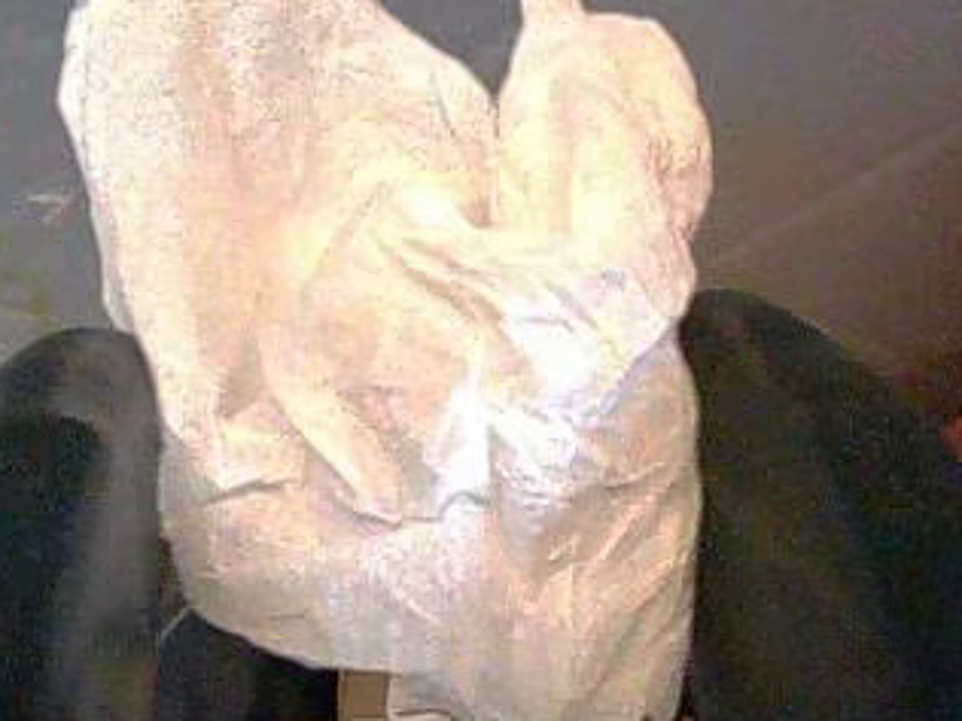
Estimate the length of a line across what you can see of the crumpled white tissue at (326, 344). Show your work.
Physical size ≈ 3.8 cm
Endpoints: (137, 339), (675, 355)
Apparent size = √((675 - 137)² + (355 - 339)²) = 538 px
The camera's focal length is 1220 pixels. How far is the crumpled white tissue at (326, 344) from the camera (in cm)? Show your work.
Distance from the camera = focal length × physical size / apparent size = 1220 × 3.8 / 538 = 8.6 cm
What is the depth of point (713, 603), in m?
0.080
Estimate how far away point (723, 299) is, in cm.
8.6
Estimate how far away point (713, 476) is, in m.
0.080
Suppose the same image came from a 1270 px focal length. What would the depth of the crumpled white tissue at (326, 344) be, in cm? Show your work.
Distance from the camera = focal length × physical size / apparent size = 1270 × 3.8 / 538 = 9.0 cm
